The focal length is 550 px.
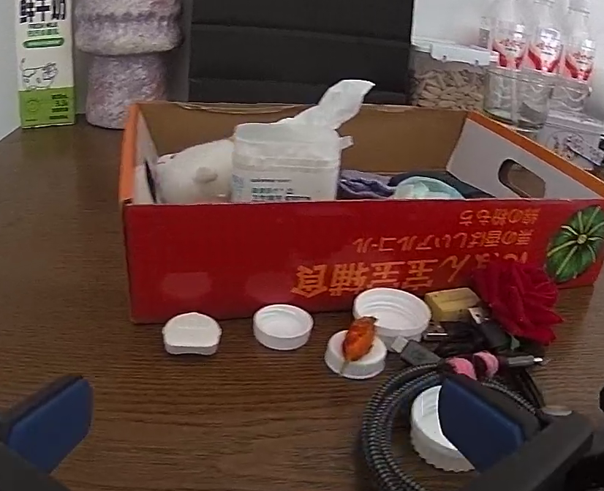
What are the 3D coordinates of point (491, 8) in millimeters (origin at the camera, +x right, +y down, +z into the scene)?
(264, -322, 668)

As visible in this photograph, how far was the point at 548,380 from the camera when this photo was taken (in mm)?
269

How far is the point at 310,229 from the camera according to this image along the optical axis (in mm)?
279

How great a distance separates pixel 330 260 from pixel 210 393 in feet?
0.314

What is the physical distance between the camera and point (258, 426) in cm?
23.0

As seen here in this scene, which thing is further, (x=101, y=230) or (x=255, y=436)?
(x=101, y=230)

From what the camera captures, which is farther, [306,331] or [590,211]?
[590,211]

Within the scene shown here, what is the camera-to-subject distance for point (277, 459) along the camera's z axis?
21.3 centimetres

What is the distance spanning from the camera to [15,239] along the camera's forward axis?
0.363m

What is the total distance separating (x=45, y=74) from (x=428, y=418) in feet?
1.961

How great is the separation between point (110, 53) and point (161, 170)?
27.1 cm

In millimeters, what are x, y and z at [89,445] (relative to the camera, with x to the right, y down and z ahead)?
(-89, 85, 208)

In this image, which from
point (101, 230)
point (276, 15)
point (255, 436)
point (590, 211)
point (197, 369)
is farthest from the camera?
point (276, 15)

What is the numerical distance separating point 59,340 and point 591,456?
259 mm

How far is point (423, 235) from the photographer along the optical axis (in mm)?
300

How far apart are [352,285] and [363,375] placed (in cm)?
5.9

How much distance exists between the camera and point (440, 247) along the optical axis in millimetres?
308

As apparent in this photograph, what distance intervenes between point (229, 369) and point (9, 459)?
191 mm

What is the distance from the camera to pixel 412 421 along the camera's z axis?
21.9cm

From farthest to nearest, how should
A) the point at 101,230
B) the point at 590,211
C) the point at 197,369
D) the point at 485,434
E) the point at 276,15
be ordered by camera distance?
the point at 276,15, the point at 101,230, the point at 590,211, the point at 197,369, the point at 485,434

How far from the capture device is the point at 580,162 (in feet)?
2.148

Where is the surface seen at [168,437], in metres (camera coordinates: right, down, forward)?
(-0.056, 0.082, 0.218)
